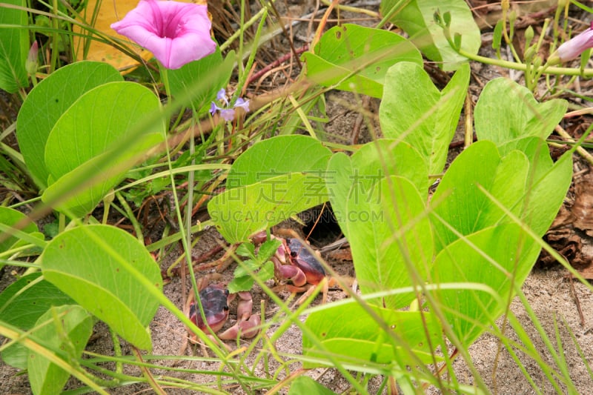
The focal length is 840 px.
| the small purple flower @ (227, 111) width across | 22 mm. |
